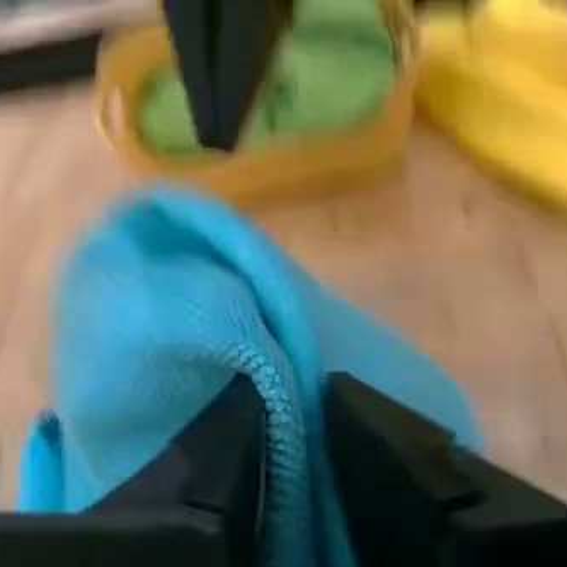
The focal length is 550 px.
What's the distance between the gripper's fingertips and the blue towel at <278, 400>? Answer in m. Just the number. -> 0.018
